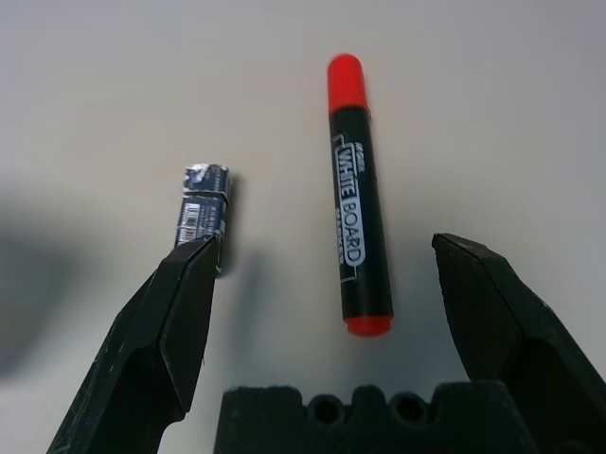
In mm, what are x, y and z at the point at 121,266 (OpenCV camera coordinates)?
(-71, 16, 151)

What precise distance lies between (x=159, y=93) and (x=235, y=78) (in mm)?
36

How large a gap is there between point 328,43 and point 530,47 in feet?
0.34

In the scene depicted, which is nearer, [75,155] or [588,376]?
[588,376]

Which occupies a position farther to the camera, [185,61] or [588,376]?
[185,61]

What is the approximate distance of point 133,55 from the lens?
0.590 feet

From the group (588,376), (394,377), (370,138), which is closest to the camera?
(588,376)

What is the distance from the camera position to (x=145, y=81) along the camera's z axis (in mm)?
176

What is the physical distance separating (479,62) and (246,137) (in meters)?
0.12

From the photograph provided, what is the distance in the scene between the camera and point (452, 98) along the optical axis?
0.17 metres

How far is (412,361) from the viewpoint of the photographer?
137 mm

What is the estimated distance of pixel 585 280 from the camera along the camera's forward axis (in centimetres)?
14.8

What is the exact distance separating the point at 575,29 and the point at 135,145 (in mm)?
226

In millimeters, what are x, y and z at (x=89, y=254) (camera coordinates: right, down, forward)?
(-85, 12, 152)

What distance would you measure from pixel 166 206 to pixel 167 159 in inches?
0.89

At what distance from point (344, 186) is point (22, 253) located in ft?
0.44

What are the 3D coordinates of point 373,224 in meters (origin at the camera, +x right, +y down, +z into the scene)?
(0.030, -0.001, 0.149)

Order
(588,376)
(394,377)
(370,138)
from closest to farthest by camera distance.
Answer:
(588,376), (394,377), (370,138)

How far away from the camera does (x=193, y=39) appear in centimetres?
18.3

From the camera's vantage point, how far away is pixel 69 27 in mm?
183

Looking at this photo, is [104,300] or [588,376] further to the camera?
[104,300]

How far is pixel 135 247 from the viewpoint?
0.503 ft

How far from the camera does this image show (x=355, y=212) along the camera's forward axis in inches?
5.93
